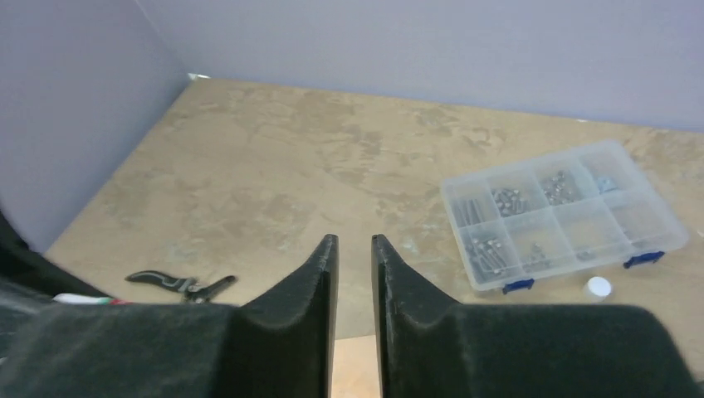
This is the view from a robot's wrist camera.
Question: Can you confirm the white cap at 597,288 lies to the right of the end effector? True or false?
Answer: True.

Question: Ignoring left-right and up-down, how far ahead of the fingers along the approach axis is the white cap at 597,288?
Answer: Around 0.092 m to go.

